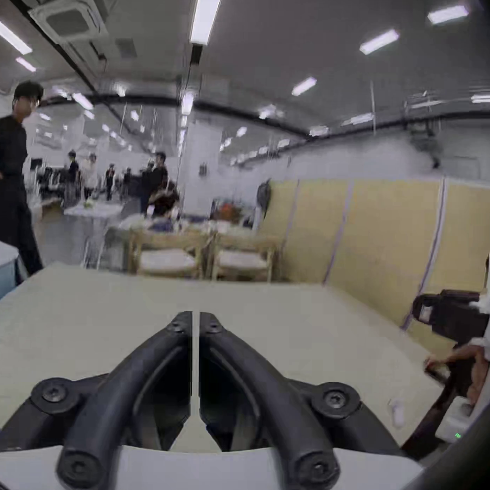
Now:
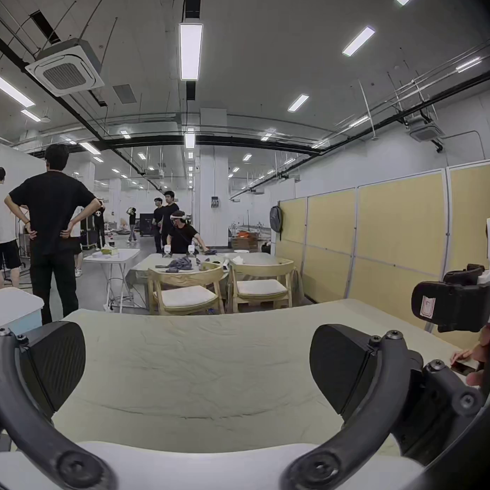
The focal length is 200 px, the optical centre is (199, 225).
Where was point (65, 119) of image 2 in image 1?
[61, 70]
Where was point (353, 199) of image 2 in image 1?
[345, 189]
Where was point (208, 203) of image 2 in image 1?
[196, 172]
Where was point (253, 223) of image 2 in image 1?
[237, 198]
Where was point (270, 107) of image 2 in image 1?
[274, 86]
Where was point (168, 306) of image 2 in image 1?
[147, 267]
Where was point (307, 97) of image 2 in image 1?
[314, 82]
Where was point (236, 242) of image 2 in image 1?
[218, 214]
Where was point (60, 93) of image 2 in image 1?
[60, 40]
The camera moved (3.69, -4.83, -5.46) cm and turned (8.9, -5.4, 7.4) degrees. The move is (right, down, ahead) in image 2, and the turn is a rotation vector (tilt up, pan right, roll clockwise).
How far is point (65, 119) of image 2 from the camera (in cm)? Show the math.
Match in image 1: (61, 70)
Lens distortion: too large to triangulate
Depth by eye ≈ 587.9 cm
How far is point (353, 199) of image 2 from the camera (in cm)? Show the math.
Match in image 1: (345, 189)
Lens distortion: too large to triangulate
Depth by eye ≈ 159.0 cm
